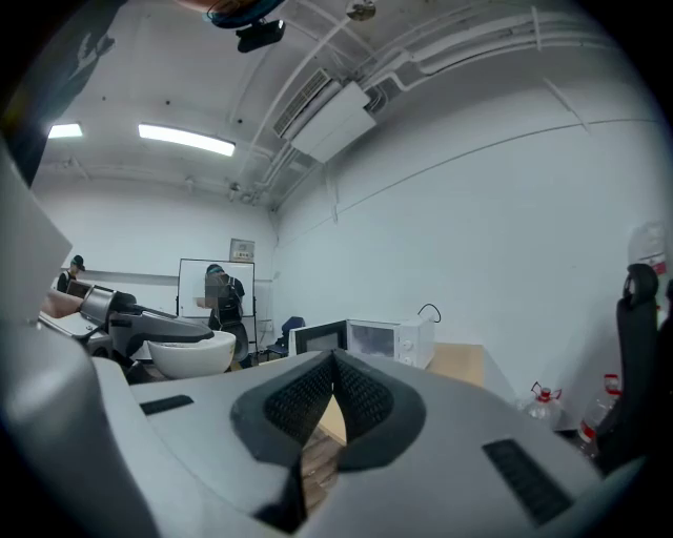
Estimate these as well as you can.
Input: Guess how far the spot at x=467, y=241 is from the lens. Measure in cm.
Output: 87.7 cm
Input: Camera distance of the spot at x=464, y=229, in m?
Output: 0.891 m
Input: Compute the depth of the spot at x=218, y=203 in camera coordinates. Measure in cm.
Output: 235.8 cm
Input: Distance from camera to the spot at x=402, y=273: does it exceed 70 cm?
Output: yes
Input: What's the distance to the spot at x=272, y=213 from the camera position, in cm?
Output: 303.5 cm
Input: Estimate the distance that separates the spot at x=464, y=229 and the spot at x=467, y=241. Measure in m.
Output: 0.083 m
